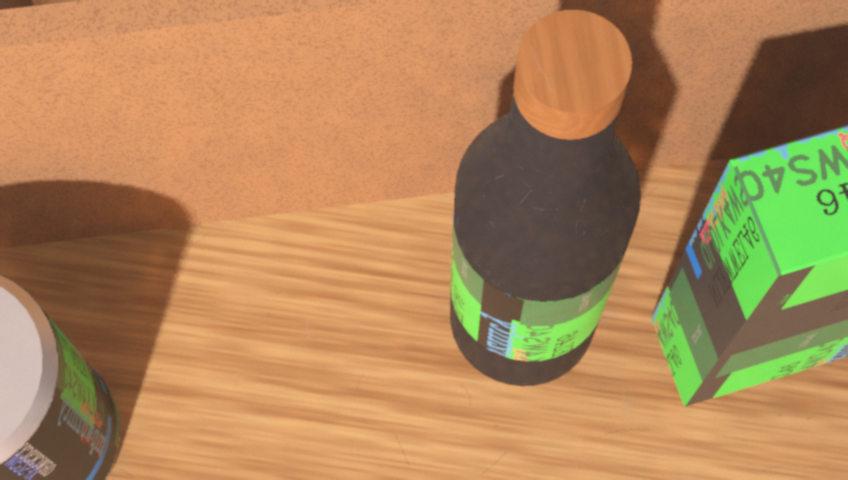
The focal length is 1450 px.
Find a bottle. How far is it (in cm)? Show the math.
Pixel: (545, 206)
Opposite edges: (454, 193), (640, 202)
Apparent size = sqrt((640 - 454)^2 + (202 - 193)^2) = 186 px
Actual size ≈ 5.9 cm
Distance = focal length * actual size / apparent size = 1450 * 5.9 / 186 = 46.0 cm
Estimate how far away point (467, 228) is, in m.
0.46
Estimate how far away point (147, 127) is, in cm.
51.7
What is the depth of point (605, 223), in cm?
44.4
